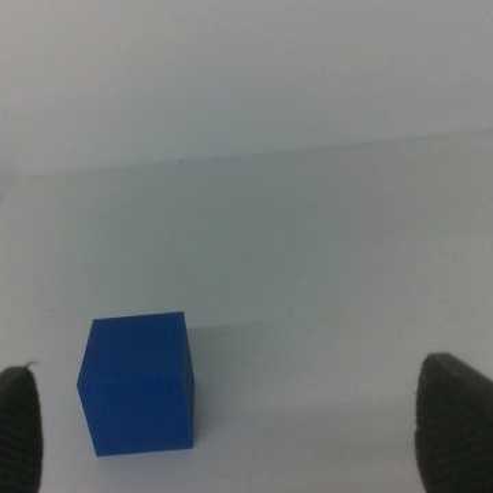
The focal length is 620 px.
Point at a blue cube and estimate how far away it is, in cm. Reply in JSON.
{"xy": [136, 381], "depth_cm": 28.8}
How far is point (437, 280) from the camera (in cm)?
41.7
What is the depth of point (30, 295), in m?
0.452
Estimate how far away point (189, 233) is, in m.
0.505
